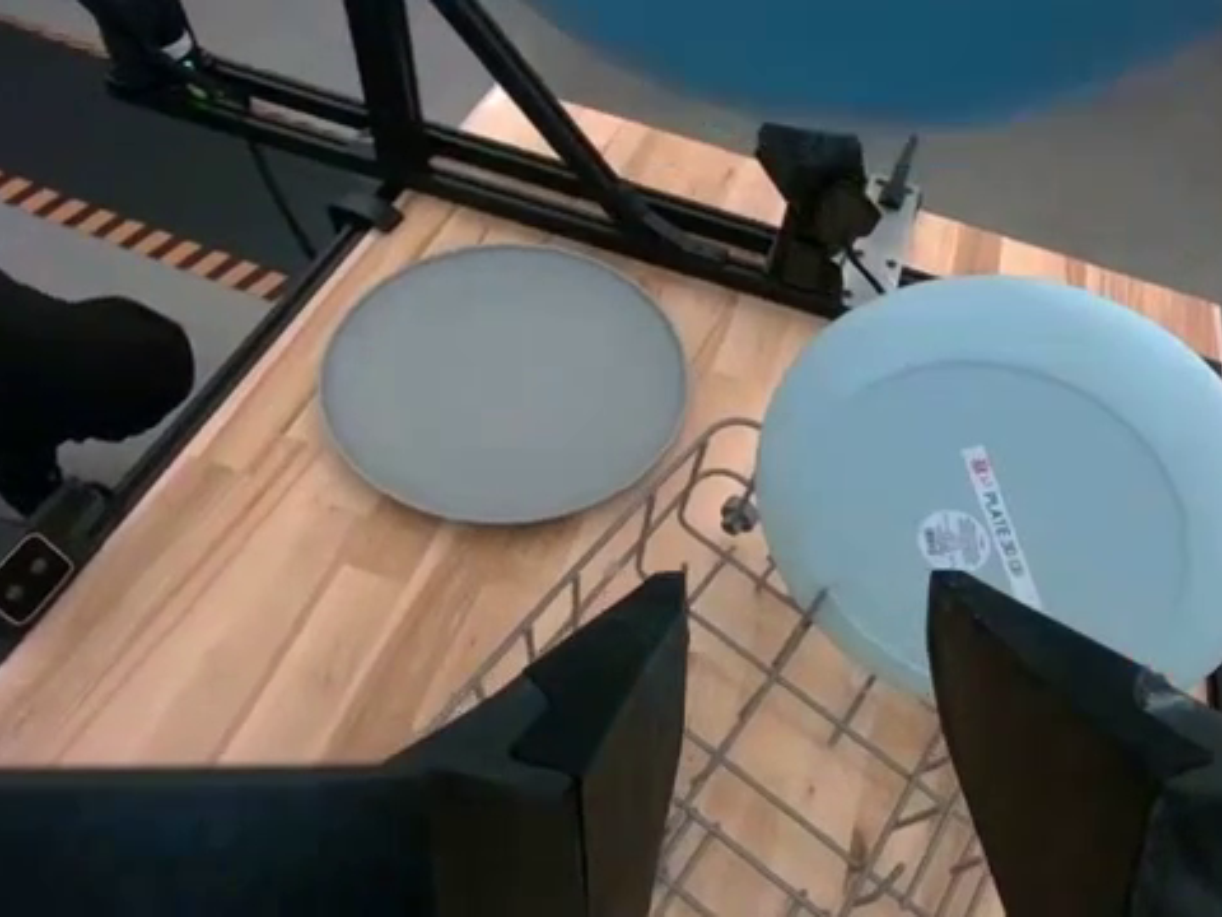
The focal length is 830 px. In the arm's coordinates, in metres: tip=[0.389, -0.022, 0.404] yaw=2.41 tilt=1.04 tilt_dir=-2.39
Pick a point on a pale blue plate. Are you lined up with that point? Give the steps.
Pale blue plate: pixel (1009, 485)
Spot straight below the gripper: below the picture
Offset right in the picture: about 0.152 m
Offset up in the picture: about 0.182 m
Picture right, in the arm's axes = (cos(yaw), sin(yaw)) = (cos(2.41), sin(2.41)) = (-0.744, 0.668)
Picture up, in the arm's axes = (-sin(yaw), cos(yaw)) = (-0.668, -0.744)
Move = offset right * picture right + offset up * picture up = 0.152 * (-0.744, 0.668) + 0.182 * (-0.668, -0.744) = (-0.235, -0.034) m
New position = tip + move = (0.389, -0.022) + (-0.235, -0.034) = (0.154, -0.056) m
Length of the move = sqrt((-0.235)^2 + (-0.034)^2) = 0.237 m
Lined up (within 0.02 m)? 0.237 >= 0.02, so no
